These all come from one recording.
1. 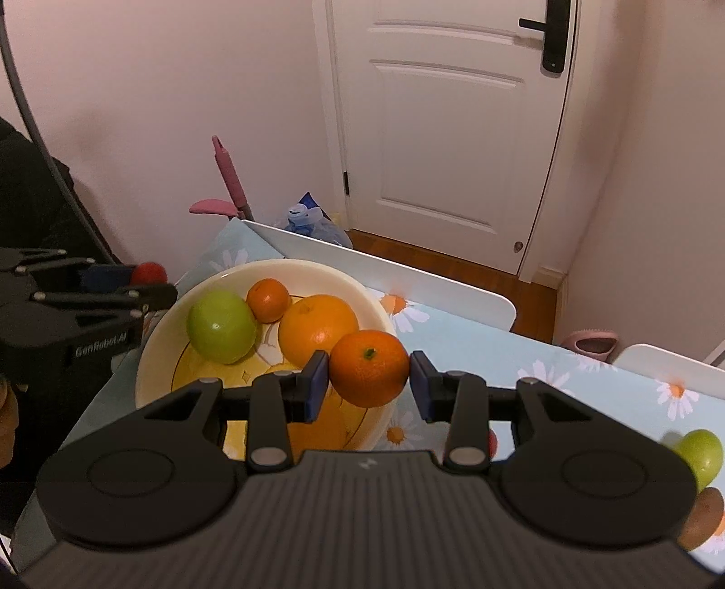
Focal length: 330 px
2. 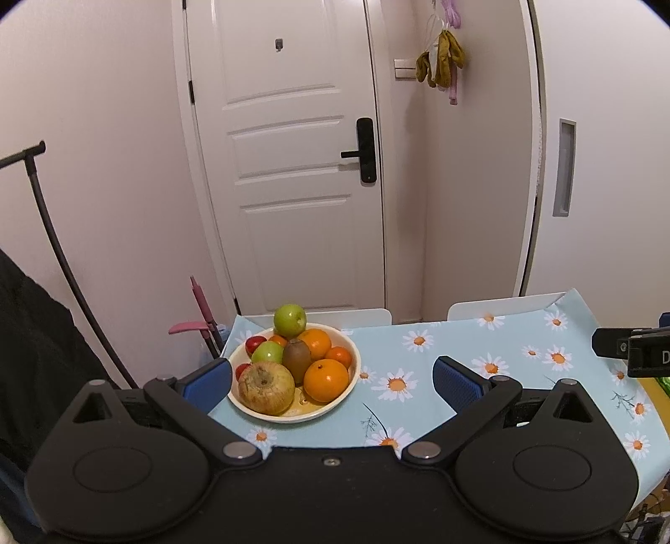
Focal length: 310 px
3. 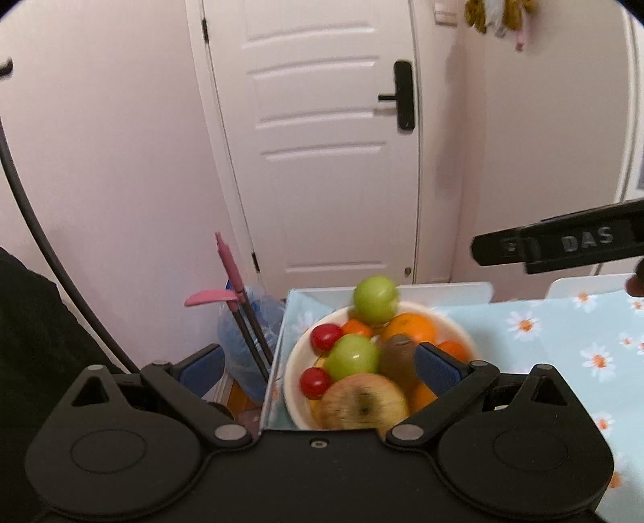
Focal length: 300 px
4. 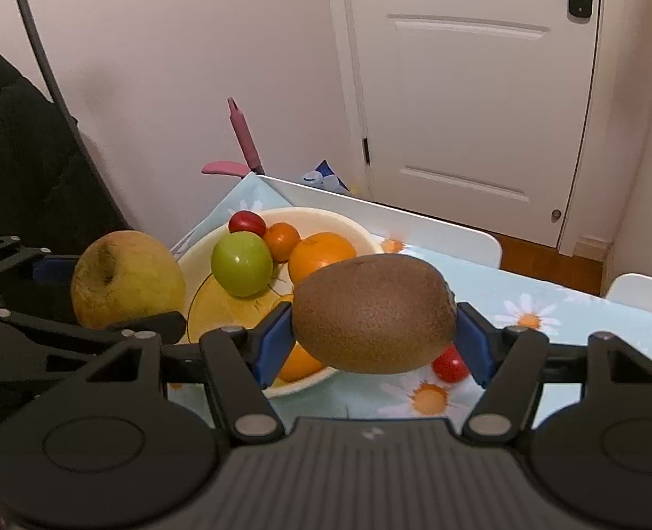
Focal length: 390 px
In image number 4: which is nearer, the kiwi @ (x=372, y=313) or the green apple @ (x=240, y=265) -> The kiwi
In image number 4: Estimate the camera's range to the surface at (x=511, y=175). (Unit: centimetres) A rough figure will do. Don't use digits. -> One hundred twenty centimetres
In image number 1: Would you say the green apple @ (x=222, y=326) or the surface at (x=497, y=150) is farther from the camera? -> The surface at (x=497, y=150)
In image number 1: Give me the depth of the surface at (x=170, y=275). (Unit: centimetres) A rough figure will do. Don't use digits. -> Seventy-eight centimetres
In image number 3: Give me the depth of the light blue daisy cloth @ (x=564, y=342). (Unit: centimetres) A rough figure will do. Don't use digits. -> Thirty centimetres
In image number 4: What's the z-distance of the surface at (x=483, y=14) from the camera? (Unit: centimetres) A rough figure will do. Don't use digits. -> Eighty-eight centimetres
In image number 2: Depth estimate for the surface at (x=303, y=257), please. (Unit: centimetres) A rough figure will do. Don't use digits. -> One hundred forty-seven centimetres
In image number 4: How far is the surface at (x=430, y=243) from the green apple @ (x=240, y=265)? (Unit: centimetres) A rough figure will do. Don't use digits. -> Seventeen centimetres
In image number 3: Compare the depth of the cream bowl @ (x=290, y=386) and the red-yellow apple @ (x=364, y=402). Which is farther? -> The cream bowl
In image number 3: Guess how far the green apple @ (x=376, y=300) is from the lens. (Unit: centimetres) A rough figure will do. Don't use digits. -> Thirty-one centimetres
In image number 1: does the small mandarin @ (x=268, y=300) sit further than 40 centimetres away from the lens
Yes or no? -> No
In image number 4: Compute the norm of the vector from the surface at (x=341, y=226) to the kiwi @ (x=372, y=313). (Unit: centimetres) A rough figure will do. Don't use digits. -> Twenty-five centimetres
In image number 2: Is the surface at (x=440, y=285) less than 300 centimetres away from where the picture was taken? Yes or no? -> Yes
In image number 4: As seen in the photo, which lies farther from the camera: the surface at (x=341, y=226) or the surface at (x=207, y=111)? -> The surface at (x=207, y=111)
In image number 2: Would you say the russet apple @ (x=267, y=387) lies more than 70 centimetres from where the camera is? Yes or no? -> No
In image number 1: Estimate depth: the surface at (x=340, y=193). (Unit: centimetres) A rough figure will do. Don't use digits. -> One hundred forty-two centimetres
